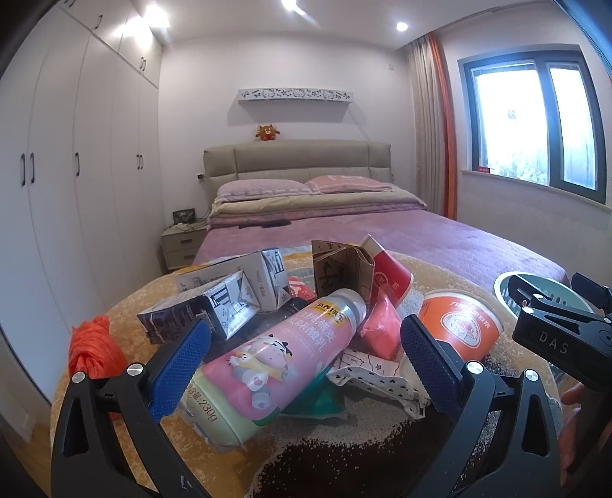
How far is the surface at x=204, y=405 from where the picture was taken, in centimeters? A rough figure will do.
I'd estimate 9 centimeters.

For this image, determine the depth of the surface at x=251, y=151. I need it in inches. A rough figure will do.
77 inches or so.

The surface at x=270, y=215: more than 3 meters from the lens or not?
no

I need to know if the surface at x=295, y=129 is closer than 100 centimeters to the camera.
no

